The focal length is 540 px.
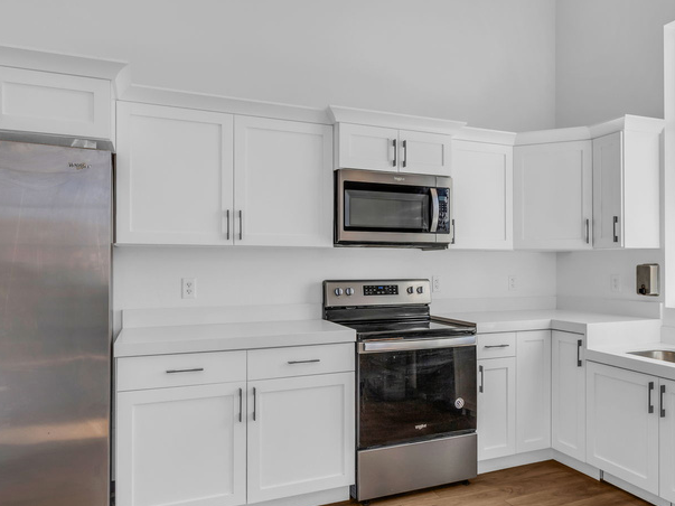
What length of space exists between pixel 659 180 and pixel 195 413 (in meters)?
3.06

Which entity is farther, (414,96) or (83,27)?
(414,96)

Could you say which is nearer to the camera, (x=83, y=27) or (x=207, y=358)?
(x=207, y=358)

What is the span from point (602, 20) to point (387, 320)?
2689 mm

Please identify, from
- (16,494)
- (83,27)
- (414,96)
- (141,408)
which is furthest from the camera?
(414,96)

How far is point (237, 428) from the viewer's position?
260cm

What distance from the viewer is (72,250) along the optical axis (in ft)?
7.16

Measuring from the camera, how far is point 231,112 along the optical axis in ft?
9.64

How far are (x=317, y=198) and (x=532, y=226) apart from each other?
151 centimetres

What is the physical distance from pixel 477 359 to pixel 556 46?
8.95ft

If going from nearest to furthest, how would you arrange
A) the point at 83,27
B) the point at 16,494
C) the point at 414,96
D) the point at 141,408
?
the point at 16,494, the point at 141,408, the point at 83,27, the point at 414,96

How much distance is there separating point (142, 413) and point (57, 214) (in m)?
0.95

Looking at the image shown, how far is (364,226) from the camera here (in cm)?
311

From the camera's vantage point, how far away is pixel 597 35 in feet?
12.7

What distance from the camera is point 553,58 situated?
4246 mm

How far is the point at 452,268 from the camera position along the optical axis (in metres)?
3.75

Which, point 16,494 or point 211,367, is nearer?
point 16,494

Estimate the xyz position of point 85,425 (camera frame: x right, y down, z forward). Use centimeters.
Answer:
(-99, 69, 218)

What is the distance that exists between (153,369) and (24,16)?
6.50 ft

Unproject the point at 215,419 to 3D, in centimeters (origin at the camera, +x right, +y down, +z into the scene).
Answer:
(-57, 79, 257)

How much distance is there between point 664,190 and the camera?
3.27 m

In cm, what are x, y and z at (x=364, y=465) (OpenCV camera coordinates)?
(15, 112, 279)

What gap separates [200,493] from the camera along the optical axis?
2.54 metres
